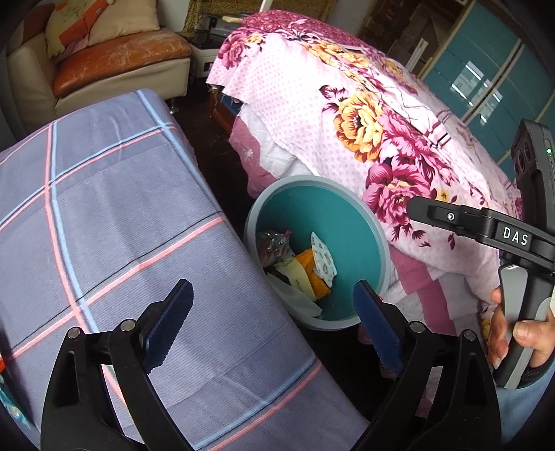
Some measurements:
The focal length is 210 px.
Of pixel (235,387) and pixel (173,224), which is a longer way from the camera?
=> Pixel (173,224)
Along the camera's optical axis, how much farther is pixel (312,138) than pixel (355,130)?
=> 7.3 cm
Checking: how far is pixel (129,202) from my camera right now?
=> 17.4 cm
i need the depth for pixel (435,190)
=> 26.2 cm
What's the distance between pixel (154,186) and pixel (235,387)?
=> 19.8 cm
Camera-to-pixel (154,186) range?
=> 19.0 cm
